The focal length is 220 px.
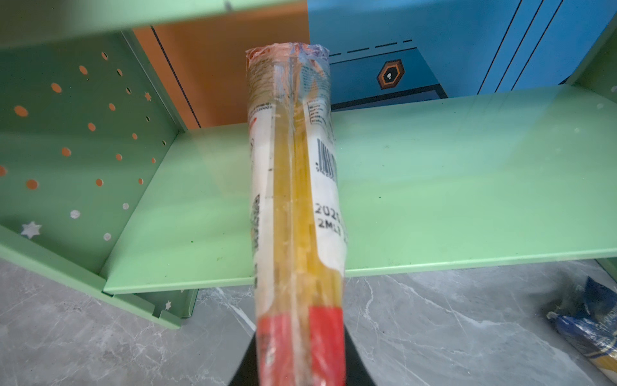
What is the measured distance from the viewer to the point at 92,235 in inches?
6.62

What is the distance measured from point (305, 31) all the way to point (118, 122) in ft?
0.83

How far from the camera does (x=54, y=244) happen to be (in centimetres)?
14.2

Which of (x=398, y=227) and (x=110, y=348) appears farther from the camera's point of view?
(x=110, y=348)

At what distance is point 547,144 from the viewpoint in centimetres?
20.2

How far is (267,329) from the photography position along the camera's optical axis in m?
0.06

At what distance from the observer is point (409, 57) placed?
352 millimetres

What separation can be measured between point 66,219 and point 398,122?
1.010ft

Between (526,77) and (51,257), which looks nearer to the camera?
(51,257)

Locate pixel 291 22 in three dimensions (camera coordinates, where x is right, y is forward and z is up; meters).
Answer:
(-0.013, 0.296, 0.213)

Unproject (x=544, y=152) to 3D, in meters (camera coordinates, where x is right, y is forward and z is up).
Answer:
(0.221, 0.196, 0.031)

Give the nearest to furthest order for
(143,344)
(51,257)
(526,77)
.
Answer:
1. (51,257)
2. (143,344)
3. (526,77)

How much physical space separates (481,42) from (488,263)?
1.255 feet

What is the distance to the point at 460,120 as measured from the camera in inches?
9.40

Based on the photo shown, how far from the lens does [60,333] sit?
268 millimetres

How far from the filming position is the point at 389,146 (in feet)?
0.74

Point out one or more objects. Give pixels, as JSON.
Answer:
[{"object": "clear spaghetti pack", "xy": [297, 201]}]

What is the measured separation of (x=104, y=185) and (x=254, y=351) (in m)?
0.20
